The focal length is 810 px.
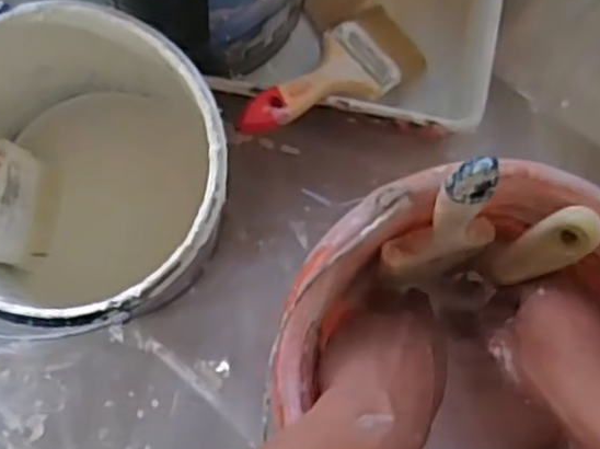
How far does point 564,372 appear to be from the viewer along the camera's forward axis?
46.8 centimetres

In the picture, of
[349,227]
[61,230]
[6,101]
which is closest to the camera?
[349,227]

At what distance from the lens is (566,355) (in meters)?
0.48

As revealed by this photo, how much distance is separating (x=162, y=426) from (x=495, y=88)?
362 millimetres

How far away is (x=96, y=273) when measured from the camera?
61.9 centimetres

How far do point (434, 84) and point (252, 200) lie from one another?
0.568ft

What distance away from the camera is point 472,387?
0.57 m

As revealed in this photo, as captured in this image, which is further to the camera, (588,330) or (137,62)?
(137,62)

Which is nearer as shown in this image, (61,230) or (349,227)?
(349,227)

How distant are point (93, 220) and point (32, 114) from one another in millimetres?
91

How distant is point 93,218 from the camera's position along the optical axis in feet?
2.02

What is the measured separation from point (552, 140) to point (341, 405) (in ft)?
1.01

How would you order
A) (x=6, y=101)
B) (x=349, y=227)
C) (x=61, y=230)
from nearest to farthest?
(x=349, y=227) < (x=6, y=101) < (x=61, y=230)

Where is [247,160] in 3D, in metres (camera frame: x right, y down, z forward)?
(-0.041, -0.051, 0.636)

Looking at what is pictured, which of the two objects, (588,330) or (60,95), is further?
(60,95)

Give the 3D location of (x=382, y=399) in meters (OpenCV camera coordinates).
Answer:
(0.047, 0.099, 0.458)

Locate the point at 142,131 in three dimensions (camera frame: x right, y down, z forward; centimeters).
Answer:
(-12.2, -7.1, 61.9)

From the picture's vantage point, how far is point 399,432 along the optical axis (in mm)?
456

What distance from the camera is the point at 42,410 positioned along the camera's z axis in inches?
23.26

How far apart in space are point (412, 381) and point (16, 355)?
0.994 ft

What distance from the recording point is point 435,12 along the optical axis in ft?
2.19

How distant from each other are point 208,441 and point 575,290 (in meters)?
0.28

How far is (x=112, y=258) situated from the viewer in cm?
62.2
